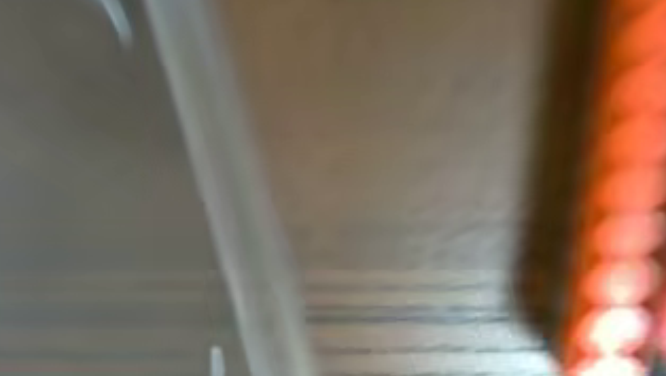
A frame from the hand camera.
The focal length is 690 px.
From the viewpoint of this photo, the surface at [476, 226] is 197 mm away.
From the lens, the surface at [236, 100] is about 174 mm away.
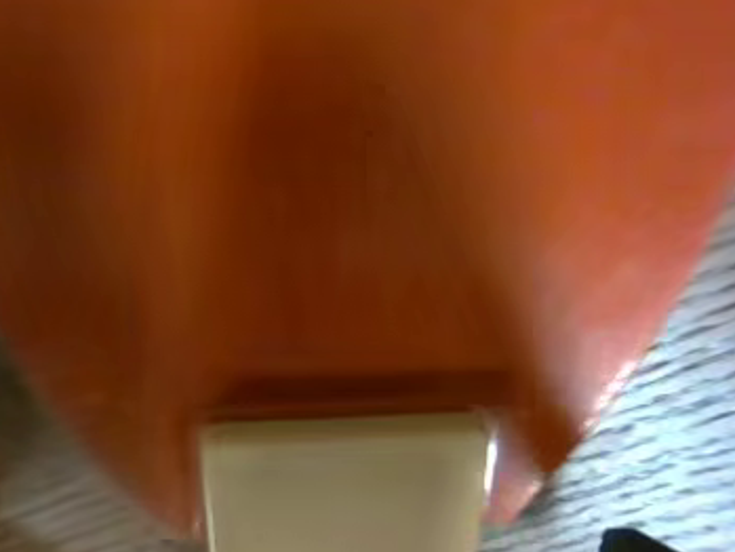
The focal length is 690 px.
From the viewpoint of this photo, the surface at [624, 390] is 103 mm away.
From the lens, the surface at [36, 277] is about 82 mm away.
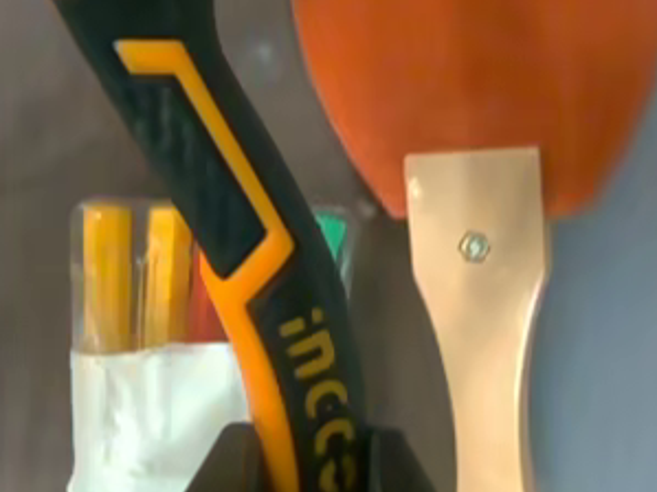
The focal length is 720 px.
From the viewpoint of this photo, the surface at [519, 154] is 194 mm away.
From the lens, the surface at [36, 433] is about 195 mm away.
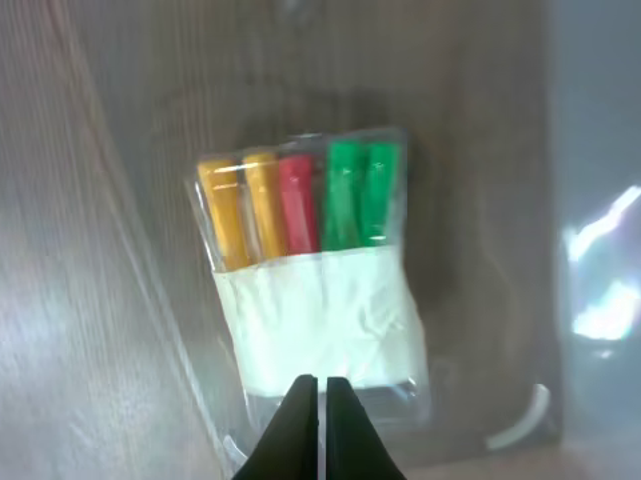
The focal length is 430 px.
From the viewpoint of this photo, the surface at [3, 172] is 166 mm away.
From the lens, the surface at [512, 238] is about 169 mm away.
